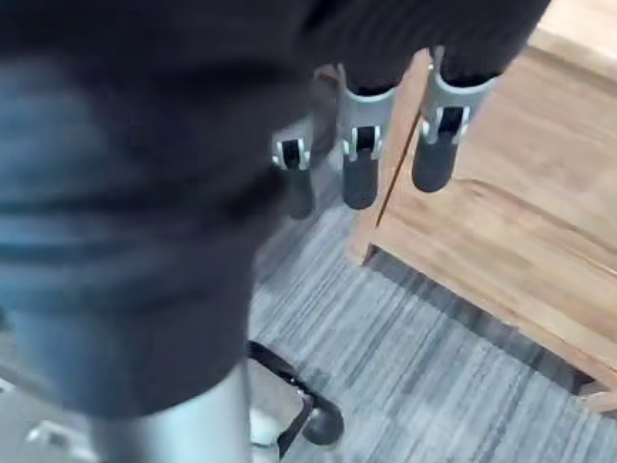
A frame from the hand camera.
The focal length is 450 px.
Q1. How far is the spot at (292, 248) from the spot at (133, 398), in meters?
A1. Around 0.854 m, point to point.

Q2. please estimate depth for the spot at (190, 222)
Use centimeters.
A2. About 7.1 cm from the camera.

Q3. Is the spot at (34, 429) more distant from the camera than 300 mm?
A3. No

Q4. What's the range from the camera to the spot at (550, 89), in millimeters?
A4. Looks like 433 mm.

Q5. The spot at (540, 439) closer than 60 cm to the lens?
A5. No

